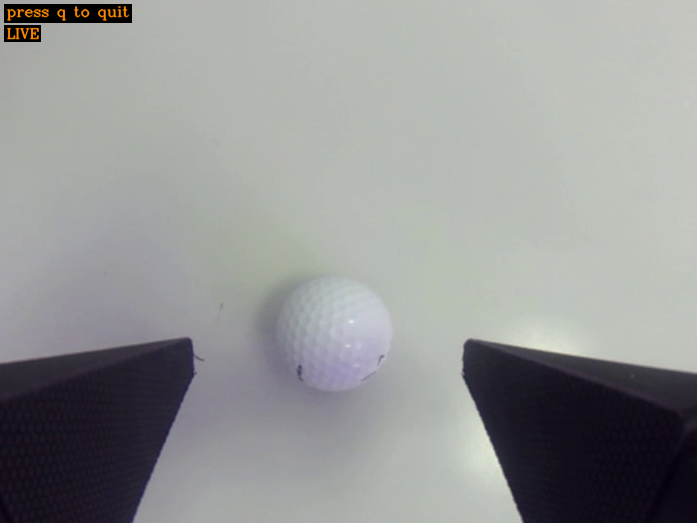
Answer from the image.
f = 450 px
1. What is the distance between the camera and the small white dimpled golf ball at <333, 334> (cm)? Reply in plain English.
Depth: 15 cm.
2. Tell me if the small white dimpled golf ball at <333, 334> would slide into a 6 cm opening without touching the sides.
Yes.
